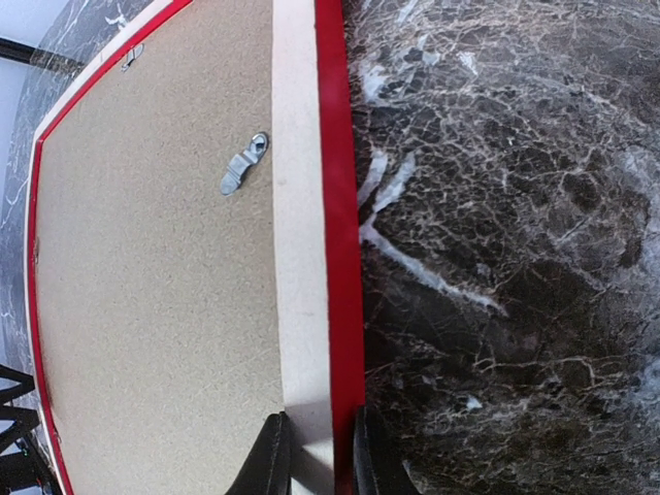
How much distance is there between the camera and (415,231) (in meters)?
0.094

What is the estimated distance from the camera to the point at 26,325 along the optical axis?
1.076 ft

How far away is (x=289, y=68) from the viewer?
9.4 centimetres

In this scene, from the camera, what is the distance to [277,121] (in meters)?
0.095

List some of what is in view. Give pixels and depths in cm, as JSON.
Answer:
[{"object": "brown-black worktop", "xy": [495, 258], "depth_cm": 8.3}, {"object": "small metal turn clip", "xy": [243, 163], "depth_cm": 11.6}]

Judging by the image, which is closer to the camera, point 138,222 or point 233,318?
point 233,318

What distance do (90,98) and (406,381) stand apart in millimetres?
255

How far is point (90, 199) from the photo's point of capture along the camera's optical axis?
180 millimetres

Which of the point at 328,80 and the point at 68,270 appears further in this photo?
the point at 68,270

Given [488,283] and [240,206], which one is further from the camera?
[240,206]

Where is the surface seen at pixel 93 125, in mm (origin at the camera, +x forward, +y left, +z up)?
(187, 147, 79)

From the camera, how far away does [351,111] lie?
0.105 m

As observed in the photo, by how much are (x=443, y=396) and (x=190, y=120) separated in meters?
0.136

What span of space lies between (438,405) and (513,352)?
26mm

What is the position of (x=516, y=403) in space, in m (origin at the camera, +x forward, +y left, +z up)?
(0.077, -0.052, -0.041)

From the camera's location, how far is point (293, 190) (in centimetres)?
9.1

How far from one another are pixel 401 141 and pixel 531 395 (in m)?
0.079

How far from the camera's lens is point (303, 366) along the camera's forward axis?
0.086 metres
